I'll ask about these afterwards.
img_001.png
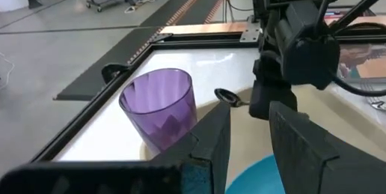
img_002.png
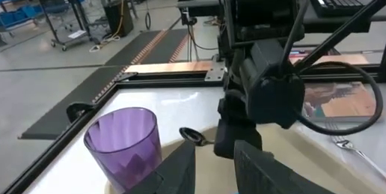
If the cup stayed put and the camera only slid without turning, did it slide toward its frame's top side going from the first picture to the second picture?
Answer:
Yes.
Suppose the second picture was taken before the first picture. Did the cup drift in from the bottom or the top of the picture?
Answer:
The bottom.
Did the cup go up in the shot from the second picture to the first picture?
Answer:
Yes.
